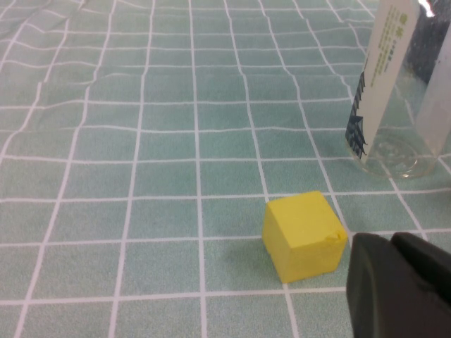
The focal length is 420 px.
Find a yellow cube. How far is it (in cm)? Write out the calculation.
Location: (303, 236)
Edges: (293, 195), (315, 275)
Size in the image = √((315 - 293)² + (275 - 195)²) = 83 px
True size ≈ 4.8 cm
Depth = focal length · true size / size in the image = 420 · 4.8 / 83 = 24.3 cm
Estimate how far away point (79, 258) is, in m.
0.256
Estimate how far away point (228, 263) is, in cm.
25.6
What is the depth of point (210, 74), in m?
0.427
